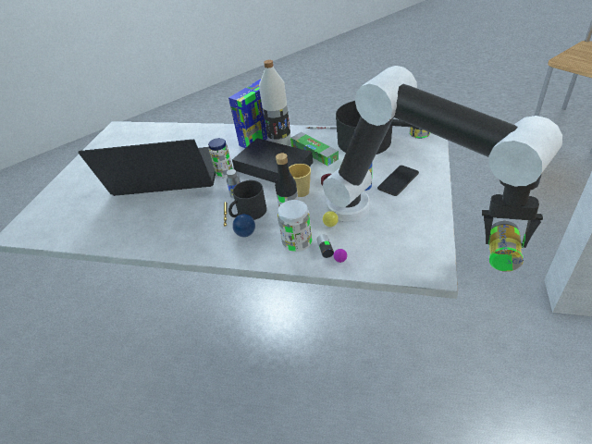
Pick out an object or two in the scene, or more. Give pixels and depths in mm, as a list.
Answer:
- battery (325, 246): 1168 mm
- ball (243, 226): 1229 mm
- box (315, 148): 1517 mm

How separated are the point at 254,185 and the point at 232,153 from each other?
1.080 feet

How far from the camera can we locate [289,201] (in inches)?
46.39

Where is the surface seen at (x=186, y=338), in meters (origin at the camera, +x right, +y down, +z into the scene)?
(-0.485, 0.513, 1.919)

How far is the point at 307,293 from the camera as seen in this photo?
2.033m

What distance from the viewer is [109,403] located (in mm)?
1727

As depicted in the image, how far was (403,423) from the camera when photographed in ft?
5.112

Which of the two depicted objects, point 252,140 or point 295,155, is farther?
point 252,140

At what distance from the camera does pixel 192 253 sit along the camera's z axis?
124.5cm

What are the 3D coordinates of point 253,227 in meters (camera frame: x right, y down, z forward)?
(-0.121, 0.015, 1.248)

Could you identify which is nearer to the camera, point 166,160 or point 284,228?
point 284,228

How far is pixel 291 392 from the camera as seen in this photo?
1.685m

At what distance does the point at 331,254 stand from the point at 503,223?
43.0 centimetres

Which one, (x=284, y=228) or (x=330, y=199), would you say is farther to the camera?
(x=330, y=199)

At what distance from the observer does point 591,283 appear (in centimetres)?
167.0

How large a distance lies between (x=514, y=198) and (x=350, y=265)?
434mm

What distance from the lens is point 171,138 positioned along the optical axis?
1746 millimetres

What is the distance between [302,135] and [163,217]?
0.578 m
